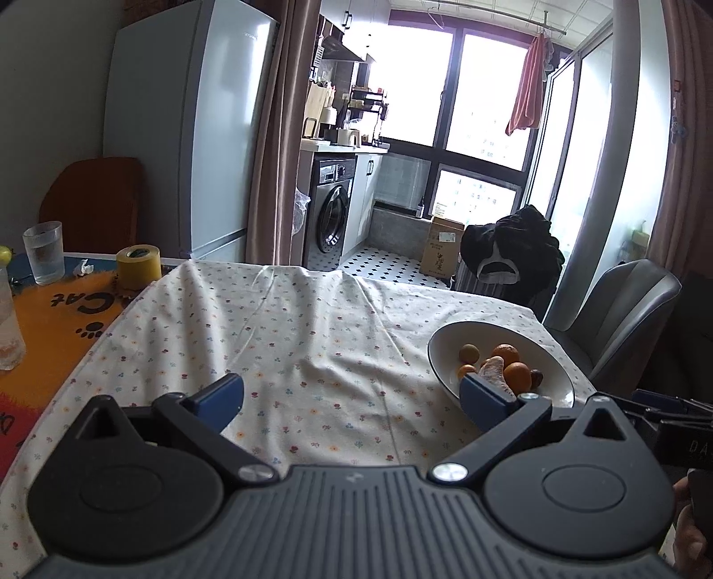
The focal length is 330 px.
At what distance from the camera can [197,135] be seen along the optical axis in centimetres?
81.1

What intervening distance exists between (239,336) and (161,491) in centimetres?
37.3

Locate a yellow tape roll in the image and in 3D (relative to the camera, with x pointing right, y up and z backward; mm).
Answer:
(138, 266), at (-337, 48, -440)

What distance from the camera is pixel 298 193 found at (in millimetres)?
1481

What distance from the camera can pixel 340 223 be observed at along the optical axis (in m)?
2.13

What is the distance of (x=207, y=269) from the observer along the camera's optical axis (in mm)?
550

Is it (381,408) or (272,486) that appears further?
(381,408)

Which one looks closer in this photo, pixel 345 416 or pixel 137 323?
pixel 345 416

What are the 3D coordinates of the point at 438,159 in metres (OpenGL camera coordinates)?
(0.726, 1.171, -2.595)

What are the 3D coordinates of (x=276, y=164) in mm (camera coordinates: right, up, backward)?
(-294, 505, -1170)

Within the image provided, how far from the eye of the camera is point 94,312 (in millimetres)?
378

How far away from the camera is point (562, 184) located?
1.60m

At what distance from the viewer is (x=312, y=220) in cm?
174.8

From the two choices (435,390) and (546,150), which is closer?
(435,390)

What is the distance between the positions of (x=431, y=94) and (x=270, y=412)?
2.90 meters

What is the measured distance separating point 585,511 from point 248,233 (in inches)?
51.93

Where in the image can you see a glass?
(43,252)

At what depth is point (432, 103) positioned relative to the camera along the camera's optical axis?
2442mm

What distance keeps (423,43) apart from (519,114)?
1.22 metres
